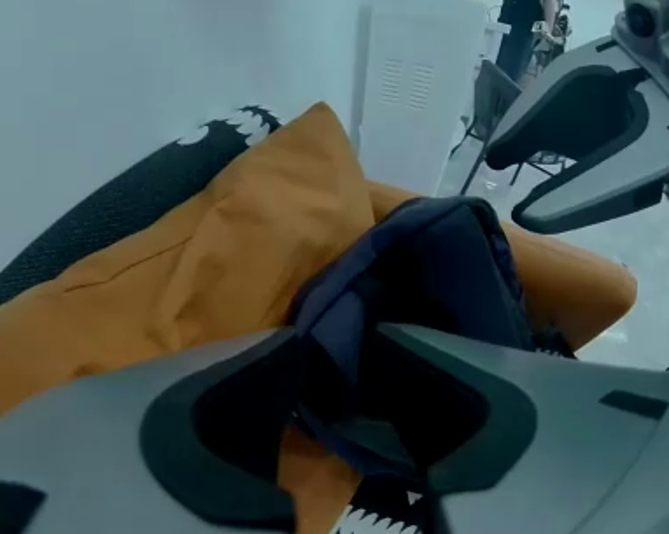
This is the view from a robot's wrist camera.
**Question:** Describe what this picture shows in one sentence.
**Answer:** A gripper's jaws are at a dark navy fabric item lying on orange-brown fabric, with another gripper at the upper right and a chair and part of a person in the background.

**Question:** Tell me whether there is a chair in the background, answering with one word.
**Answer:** Yes

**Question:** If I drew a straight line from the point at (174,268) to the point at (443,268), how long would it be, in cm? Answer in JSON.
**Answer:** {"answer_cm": 16.3}

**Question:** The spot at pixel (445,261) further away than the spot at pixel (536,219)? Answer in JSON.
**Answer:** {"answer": true}

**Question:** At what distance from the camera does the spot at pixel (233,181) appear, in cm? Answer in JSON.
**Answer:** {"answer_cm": 20.5}

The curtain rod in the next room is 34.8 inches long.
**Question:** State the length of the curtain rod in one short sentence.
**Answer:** The curtain rod is 34.8 inches long.

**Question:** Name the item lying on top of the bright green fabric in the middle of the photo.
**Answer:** The fabric is orange-brown rather than bright green, and a dark navy fabric item lies on it.

